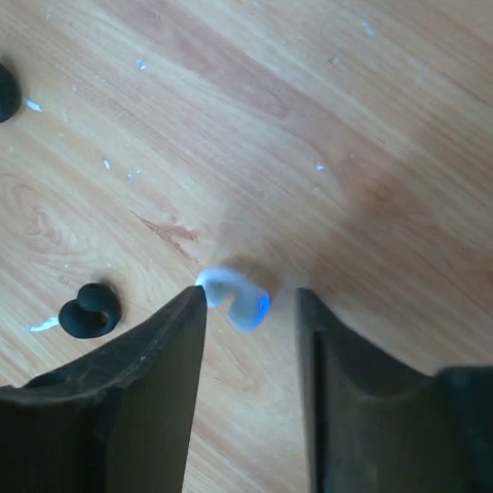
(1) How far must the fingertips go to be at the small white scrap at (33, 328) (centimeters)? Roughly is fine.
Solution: approximately 13 cm
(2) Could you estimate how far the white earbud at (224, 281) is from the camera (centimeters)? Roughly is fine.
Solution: approximately 16 cm
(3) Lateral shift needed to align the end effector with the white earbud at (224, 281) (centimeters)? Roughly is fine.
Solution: left 1 cm
